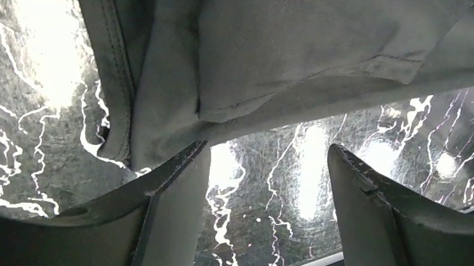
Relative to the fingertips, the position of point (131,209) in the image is lower.
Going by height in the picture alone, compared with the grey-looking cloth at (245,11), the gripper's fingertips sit lower.
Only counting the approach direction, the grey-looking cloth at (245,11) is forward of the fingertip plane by 4.0 centimeters.
